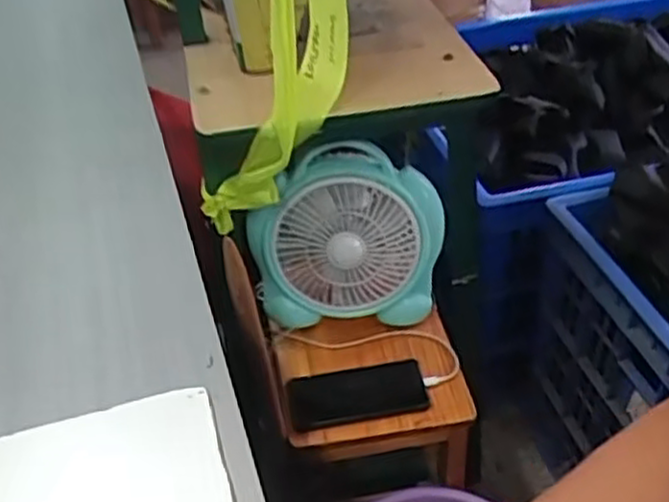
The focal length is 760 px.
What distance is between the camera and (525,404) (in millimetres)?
1428

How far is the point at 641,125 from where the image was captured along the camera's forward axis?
4.535ft

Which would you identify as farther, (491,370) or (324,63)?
(491,370)

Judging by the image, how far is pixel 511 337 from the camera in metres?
1.320

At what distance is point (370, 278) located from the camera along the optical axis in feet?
3.106

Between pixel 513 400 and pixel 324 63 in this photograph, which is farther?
pixel 513 400

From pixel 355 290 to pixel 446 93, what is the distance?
27.4 centimetres

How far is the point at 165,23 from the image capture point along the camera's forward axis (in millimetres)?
2638

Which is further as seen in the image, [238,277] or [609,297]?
[609,297]

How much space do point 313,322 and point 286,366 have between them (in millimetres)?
74

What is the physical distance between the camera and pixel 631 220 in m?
1.016

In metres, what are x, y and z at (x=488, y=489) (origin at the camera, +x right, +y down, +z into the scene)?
(0.258, 0.399, 1.256)

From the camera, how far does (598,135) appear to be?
1.348 metres

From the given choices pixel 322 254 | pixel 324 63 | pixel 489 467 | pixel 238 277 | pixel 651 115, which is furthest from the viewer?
pixel 651 115

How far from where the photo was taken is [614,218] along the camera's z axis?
1.028m

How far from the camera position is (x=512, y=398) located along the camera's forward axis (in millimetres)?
1418

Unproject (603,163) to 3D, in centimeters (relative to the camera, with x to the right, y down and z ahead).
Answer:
(45.0, -14.6, 127.1)

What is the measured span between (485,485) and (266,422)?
0.422 meters

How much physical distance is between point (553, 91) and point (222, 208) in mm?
807

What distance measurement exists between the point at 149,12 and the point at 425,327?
2.026 m

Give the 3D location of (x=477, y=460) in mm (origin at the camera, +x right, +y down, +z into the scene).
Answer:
(240, 351, 1259)

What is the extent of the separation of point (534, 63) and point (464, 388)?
0.793 meters

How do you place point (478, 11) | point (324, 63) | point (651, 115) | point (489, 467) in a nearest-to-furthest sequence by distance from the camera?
1. point (324, 63)
2. point (489, 467)
3. point (651, 115)
4. point (478, 11)
